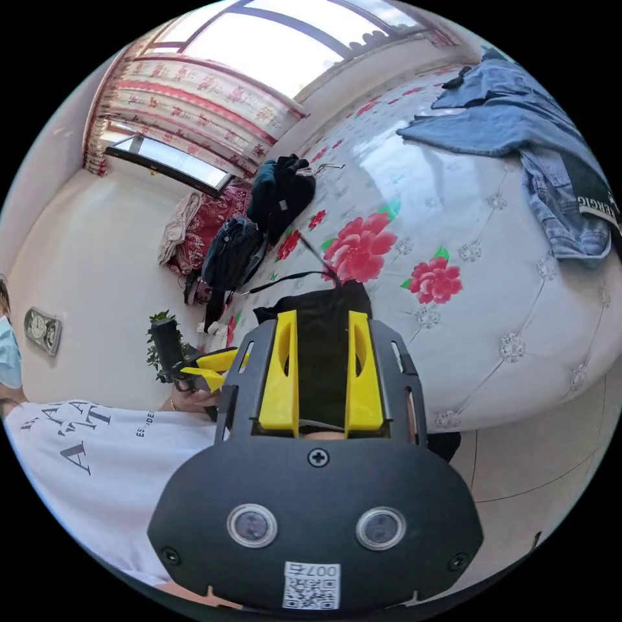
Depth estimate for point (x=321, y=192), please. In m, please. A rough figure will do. 0.71 m
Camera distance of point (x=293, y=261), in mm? 658 mm
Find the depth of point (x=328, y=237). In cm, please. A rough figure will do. 53 cm
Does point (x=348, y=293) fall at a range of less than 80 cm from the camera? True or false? True
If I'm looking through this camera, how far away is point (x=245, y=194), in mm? 1727 mm
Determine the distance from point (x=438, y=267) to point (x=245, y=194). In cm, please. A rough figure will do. 219 cm
